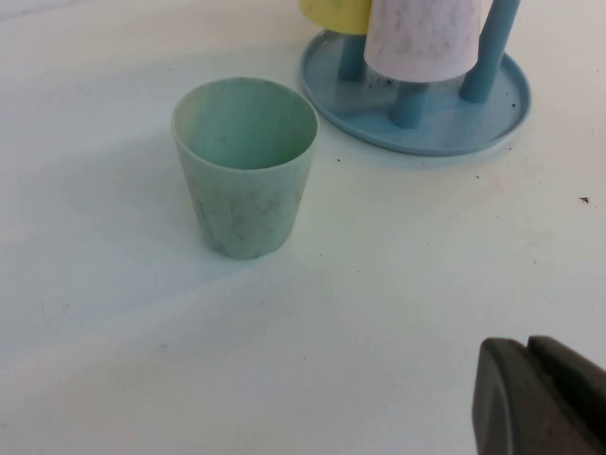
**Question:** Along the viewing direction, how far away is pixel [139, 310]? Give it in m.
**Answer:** 0.314

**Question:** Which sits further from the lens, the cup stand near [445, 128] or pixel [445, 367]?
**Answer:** cup stand near [445, 128]

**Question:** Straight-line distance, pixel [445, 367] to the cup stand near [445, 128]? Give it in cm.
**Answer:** 19.9

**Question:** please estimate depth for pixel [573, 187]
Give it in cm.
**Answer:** 39.7

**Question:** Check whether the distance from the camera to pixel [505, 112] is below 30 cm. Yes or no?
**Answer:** no

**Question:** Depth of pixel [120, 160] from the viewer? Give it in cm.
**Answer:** 39.0

